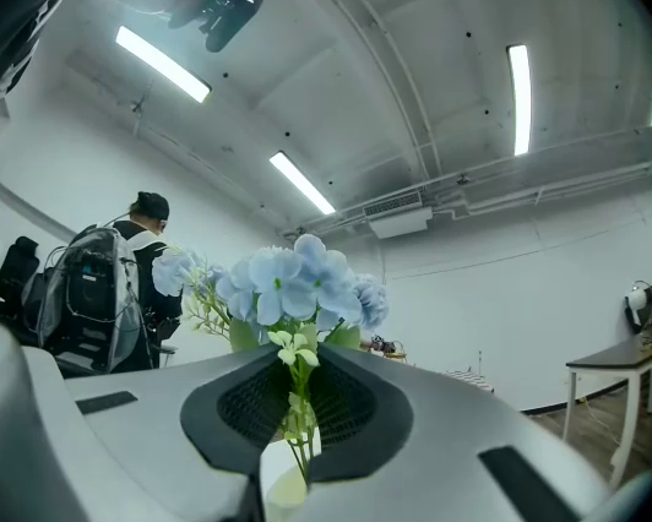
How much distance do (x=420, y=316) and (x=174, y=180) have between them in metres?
4.189

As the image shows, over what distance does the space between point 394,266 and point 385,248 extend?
39.6 centimetres

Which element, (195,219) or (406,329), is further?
(406,329)

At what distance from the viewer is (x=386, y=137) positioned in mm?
2133

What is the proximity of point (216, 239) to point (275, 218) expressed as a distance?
1.217m

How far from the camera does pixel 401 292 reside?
9.732ft

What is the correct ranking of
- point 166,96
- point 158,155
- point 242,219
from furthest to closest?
point 242,219
point 158,155
point 166,96

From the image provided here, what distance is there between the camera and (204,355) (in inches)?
84.88

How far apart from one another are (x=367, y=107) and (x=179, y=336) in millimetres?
3749

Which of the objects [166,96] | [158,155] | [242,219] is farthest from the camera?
[242,219]

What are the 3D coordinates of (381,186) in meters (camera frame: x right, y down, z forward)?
(0.959, -1.232, 2.938)

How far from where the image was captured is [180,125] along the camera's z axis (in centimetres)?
165.3

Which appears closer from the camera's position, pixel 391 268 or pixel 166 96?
pixel 166 96

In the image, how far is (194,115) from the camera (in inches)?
62.73

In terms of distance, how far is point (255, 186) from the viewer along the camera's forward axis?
9.262 feet

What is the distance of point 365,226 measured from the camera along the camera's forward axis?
3716 mm

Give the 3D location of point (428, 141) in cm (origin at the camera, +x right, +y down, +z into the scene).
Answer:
(146.6, -161.8, 214.1)

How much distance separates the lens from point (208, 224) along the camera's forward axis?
2444mm

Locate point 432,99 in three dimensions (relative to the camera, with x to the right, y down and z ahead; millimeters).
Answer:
(1352, -1903, 1644)

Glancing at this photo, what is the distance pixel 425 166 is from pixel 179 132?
3661 millimetres

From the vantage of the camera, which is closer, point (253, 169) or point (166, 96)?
point (166, 96)

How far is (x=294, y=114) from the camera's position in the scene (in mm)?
1856

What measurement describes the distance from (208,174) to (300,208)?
173.0 centimetres
